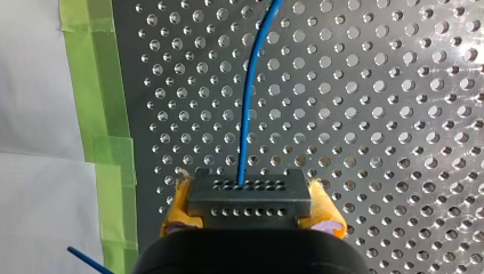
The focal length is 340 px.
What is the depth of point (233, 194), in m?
0.117
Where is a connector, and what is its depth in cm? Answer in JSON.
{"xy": [249, 190], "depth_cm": 12.1}
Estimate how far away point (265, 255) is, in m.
0.079
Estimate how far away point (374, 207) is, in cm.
28.9
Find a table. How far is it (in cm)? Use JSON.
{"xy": [370, 114], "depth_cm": 26.9}
